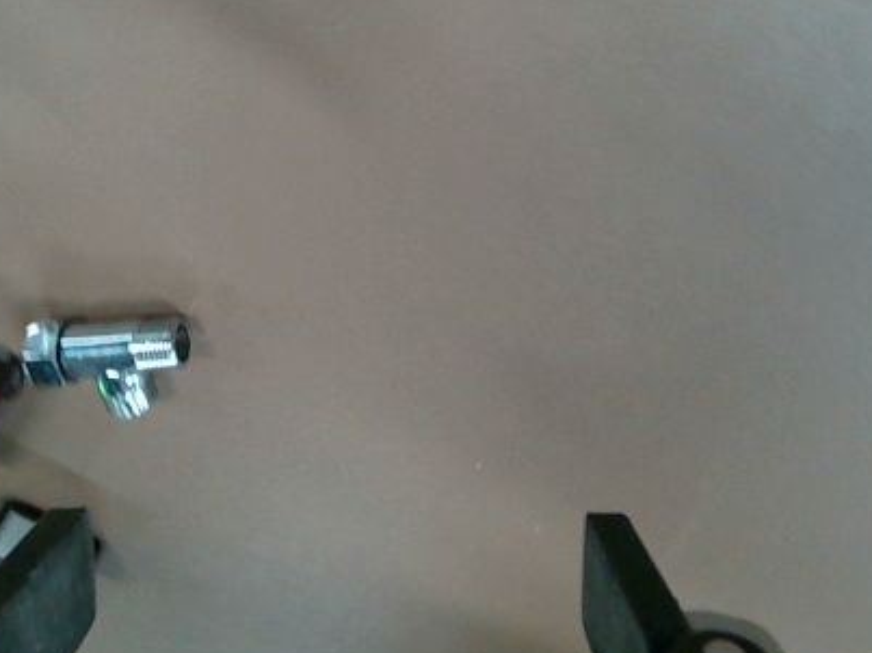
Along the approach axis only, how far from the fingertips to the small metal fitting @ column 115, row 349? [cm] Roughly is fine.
around 14 cm
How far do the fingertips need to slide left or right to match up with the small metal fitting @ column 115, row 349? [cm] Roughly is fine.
left 9 cm
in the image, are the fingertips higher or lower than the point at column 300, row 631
higher
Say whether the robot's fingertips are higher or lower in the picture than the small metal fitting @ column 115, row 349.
lower
